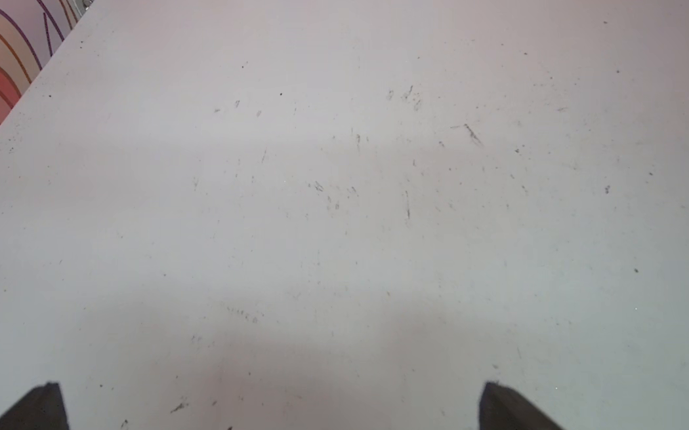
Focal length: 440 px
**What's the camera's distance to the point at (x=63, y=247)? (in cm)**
Approx. 21.2 cm

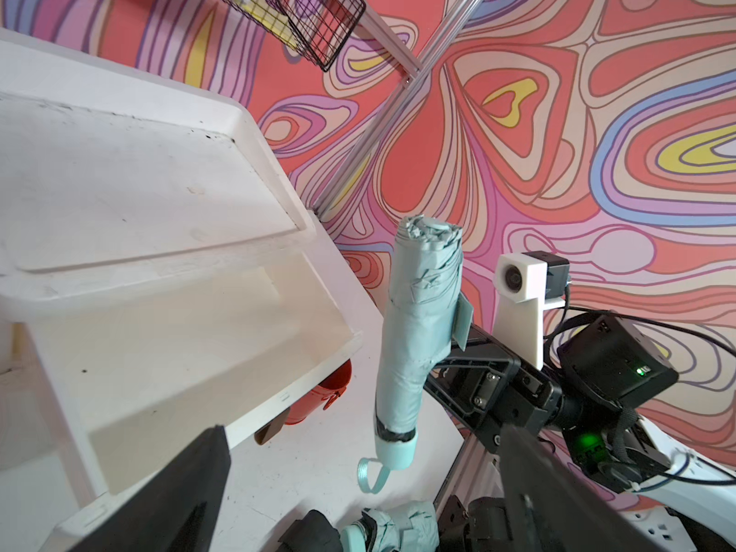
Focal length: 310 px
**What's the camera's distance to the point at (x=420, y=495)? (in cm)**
Approx. 56.1 cm

